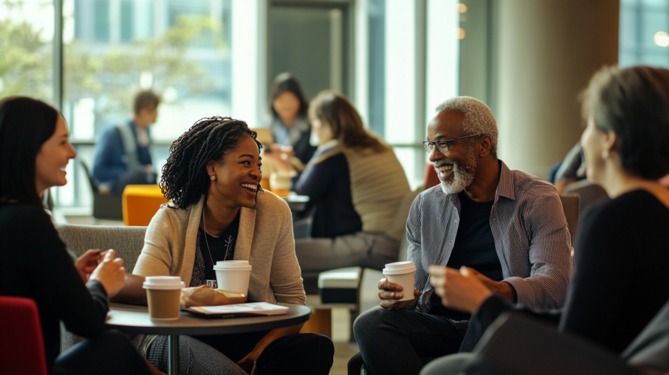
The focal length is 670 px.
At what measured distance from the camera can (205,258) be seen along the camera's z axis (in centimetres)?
235

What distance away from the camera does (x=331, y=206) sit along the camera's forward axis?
171 inches

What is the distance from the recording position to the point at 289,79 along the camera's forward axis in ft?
19.1

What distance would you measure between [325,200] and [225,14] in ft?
14.1

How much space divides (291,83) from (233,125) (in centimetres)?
339

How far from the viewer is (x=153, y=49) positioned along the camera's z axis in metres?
7.66

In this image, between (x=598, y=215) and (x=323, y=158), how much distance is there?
299cm

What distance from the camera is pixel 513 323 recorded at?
50.8 inches

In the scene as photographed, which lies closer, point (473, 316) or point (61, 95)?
point (473, 316)

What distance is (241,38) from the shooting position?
314 inches

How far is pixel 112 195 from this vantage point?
20.1 ft

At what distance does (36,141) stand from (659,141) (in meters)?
1.51

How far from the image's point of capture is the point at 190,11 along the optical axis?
25.7 ft

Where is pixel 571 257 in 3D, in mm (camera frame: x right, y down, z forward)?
(785, 233, 2223)

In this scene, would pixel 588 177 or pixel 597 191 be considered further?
pixel 597 191

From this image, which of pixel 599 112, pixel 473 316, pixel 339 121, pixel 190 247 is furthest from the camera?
pixel 339 121

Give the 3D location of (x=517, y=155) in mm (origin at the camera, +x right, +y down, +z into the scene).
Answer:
(1782, -316, 6543)

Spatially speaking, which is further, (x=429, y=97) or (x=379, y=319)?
(x=429, y=97)

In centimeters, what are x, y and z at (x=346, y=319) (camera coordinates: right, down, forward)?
(9, 93, 472)

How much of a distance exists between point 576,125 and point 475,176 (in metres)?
4.22

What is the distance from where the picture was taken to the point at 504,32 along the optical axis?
6562mm

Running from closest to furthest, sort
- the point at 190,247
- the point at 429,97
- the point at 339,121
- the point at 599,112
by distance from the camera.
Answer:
the point at 599,112, the point at 190,247, the point at 339,121, the point at 429,97

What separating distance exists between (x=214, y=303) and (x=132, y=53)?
6.26 meters
